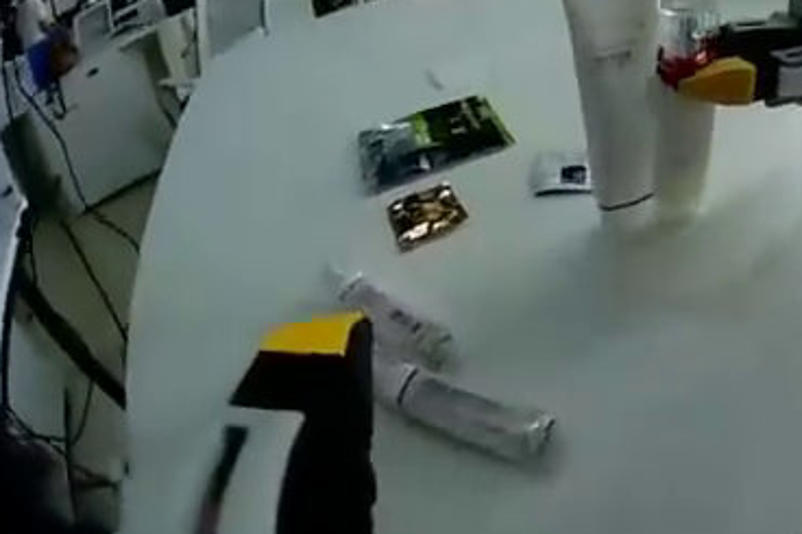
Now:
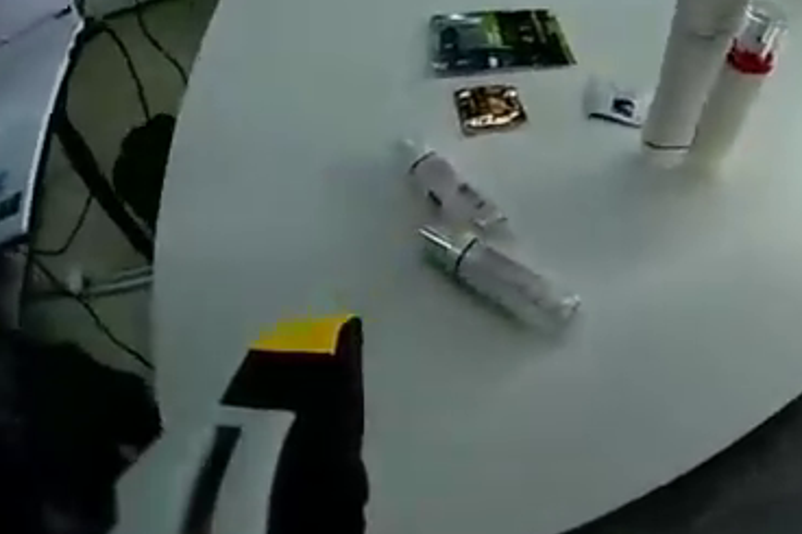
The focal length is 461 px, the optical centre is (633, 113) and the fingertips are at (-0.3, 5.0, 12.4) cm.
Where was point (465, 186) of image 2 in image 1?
[397, 311]
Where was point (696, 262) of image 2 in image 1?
[685, 331]
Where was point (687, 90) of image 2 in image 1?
[625, 128]
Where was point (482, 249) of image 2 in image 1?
[424, 381]
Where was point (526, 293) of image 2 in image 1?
[486, 424]
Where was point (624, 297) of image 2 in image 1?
[606, 401]
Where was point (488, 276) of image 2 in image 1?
[439, 411]
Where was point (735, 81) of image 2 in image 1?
[676, 99]
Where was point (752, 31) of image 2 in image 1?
[677, 31]
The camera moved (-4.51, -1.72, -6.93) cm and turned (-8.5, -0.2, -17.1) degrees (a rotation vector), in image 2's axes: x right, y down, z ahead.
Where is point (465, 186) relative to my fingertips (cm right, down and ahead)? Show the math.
Match in image 1: (397, 311)
Lens distortion: too large to triangulate
Estimated depth: about 32.1 cm
Right of the camera: about -12.4 cm
Down from the camera: about 5.4 cm
Offset = (right, down, depth) - fingertips = (-12.4, 5.4, 32.1) - (-0.3, 5.0, 12.4) = (-12.1, 0.4, 19.7) cm
Between the fingers? no
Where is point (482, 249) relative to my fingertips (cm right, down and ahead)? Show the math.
Match in image 1: (424, 381)
Lens distortion: too large to triangulate
Estimated depth: about 28.5 cm
Right of the camera: about -10.0 cm
Down from the camera: about 9.0 cm
Offset = (right, down, depth) - fingertips = (-10.0, 9.0, 28.5) - (-0.3, 5.0, 12.4) = (-9.7, 4.0, 16.1) cm
Between the fingers? no
